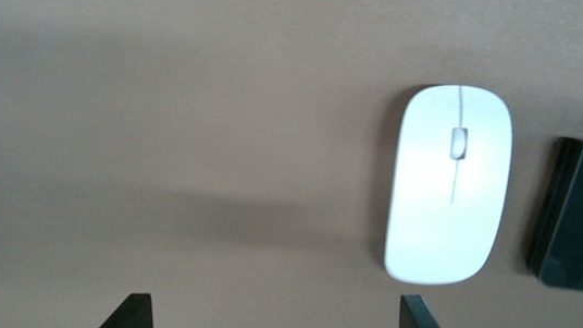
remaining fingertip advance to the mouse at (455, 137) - 4.3 cm
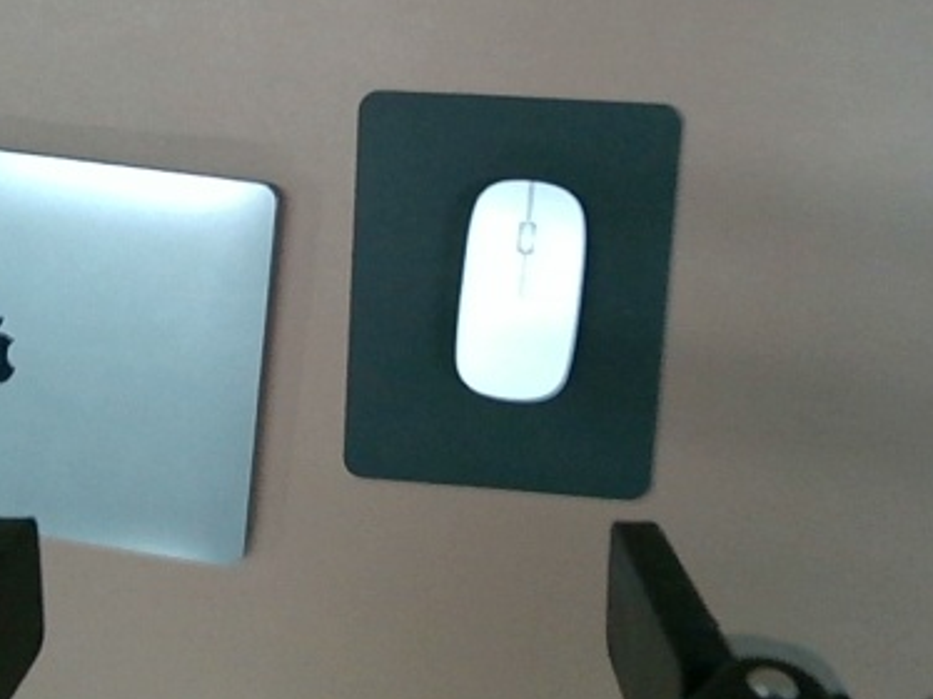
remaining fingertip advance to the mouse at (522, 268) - 32.9 cm
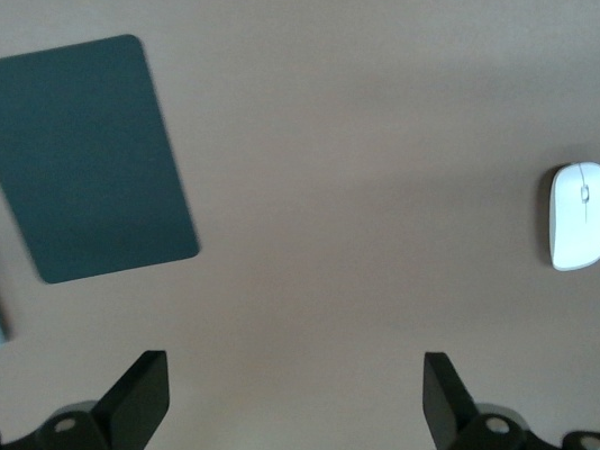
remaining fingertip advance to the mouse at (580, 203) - 25.7 cm
